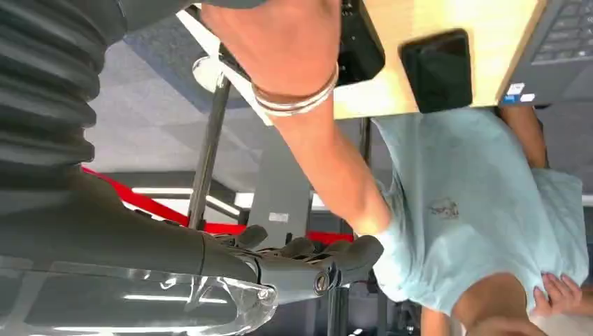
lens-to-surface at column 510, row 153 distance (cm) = 64.6
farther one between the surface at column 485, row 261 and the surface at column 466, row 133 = surface at column 466, row 133
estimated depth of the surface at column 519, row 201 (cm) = 60.9
